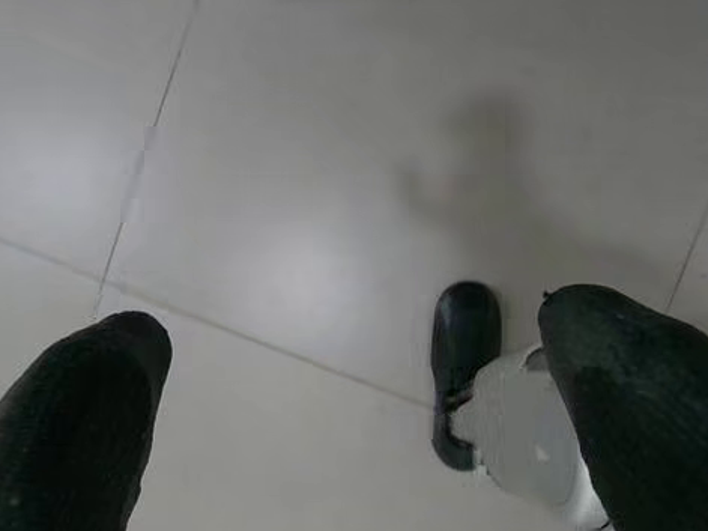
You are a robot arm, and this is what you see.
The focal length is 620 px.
lens-to-point at column 651, row 357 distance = 7.6 cm
the point at column 72, row 18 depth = 64.5 cm
camera-to-point at column 379, row 185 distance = 65.0 cm
sensor-to-point at column 420, row 160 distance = 64.7 cm
distance from camera to the point at column 394, row 127 = 64.5 cm
camera depth of the point at column 250, row 253 = 67.1 cm
estimated depth of the point at column 98, row 200 = 66.0 cm
